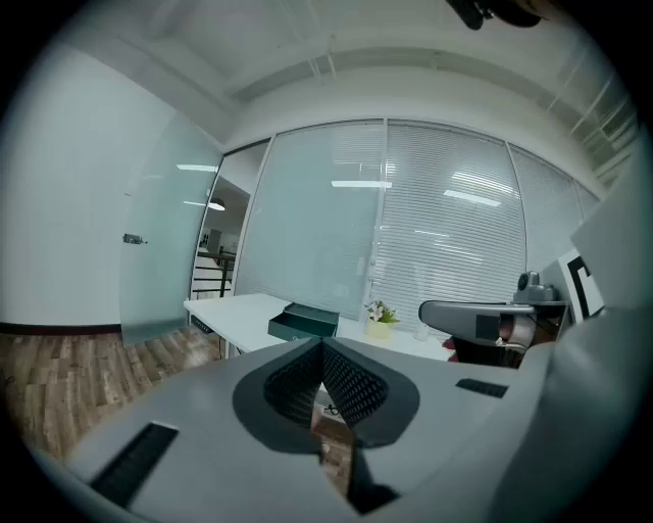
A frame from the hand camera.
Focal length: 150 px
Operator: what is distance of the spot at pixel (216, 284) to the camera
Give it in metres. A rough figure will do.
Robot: About 2.56 m
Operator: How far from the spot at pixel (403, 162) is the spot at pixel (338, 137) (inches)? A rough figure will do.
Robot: About 24 in
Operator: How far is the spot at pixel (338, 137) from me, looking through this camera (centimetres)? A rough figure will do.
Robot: About 114 cm
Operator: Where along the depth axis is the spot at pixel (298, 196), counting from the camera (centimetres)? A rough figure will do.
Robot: About 119 cm
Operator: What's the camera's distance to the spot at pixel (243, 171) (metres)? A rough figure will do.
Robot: About 2.07 m
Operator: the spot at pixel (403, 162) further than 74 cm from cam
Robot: Yes
